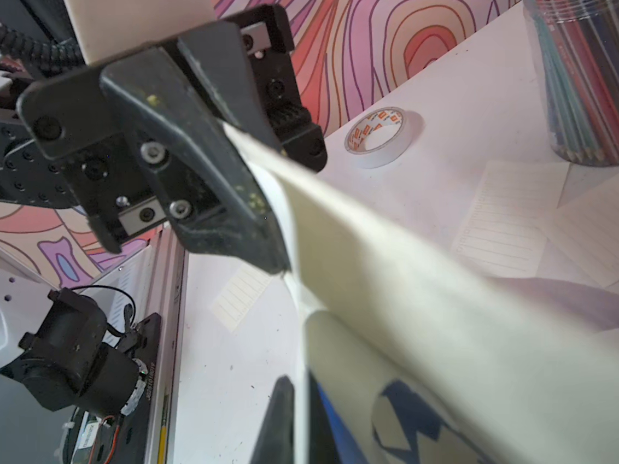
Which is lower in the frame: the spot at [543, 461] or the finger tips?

The spot at [543, 461].

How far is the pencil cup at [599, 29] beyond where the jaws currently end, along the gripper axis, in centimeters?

21.2 cm.

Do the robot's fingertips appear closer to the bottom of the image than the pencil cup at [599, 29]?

Yes.

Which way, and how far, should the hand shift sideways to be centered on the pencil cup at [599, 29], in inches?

8.1 in right.

